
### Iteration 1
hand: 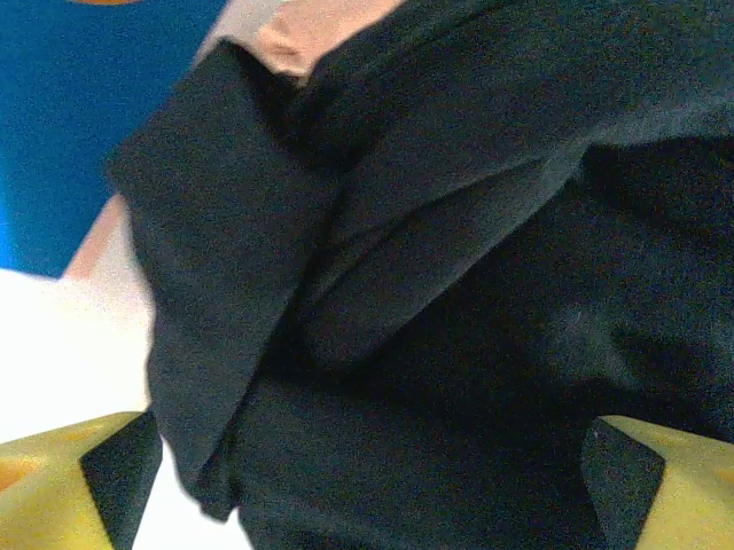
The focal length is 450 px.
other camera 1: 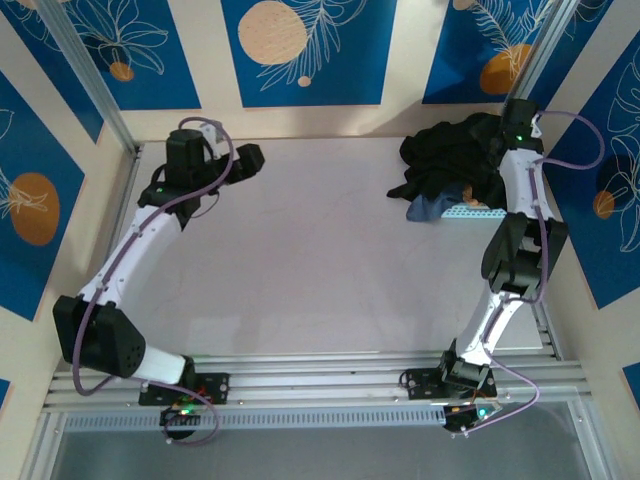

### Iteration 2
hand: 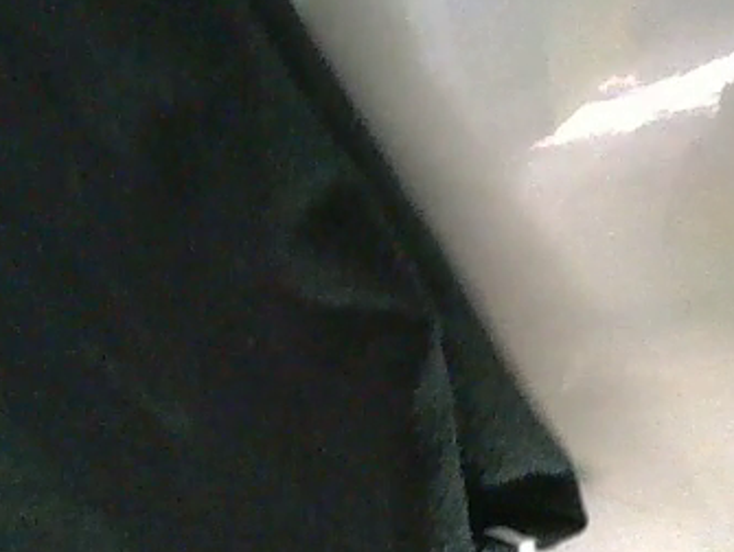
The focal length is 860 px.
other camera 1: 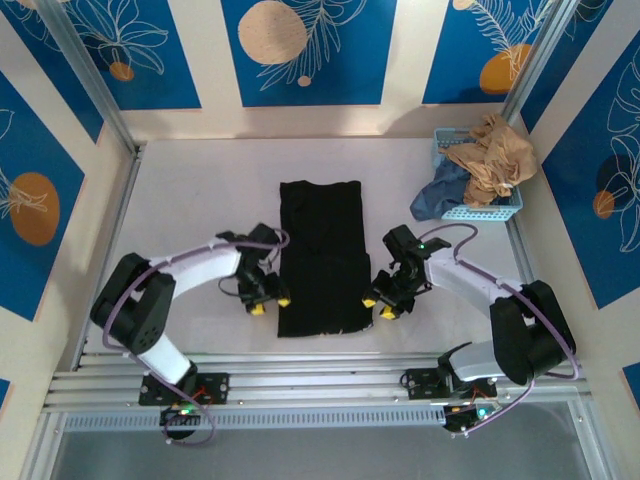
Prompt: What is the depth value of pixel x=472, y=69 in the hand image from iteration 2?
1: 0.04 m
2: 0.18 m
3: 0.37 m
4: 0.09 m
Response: 4: 0.09 m

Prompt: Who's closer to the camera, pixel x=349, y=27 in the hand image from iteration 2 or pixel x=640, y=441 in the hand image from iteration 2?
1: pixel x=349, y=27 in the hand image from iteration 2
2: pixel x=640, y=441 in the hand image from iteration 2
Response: 1: pixel x=349, y=27 in the hand image from iteration 2

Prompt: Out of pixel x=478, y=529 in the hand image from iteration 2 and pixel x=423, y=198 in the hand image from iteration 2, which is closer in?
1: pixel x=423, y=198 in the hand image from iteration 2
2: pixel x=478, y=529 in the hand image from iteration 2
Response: 1: pixel x=423, y=198 in the hand image from iteration 2

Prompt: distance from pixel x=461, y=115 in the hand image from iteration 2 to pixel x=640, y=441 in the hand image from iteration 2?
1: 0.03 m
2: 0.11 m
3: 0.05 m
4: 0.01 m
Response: 3: 0.05 m

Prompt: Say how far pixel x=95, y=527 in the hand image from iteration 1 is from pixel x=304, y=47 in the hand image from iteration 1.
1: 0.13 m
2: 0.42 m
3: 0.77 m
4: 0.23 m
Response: 4: 0.23 m

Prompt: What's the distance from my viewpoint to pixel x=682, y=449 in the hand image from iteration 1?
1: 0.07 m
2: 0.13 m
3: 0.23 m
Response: 1: 0.07 m

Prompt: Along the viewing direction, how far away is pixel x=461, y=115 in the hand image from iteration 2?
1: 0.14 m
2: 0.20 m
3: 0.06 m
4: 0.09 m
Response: 4: 0.09 m

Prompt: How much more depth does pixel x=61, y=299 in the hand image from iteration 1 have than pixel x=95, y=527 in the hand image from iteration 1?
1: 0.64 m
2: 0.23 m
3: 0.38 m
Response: 2: 0.23 m

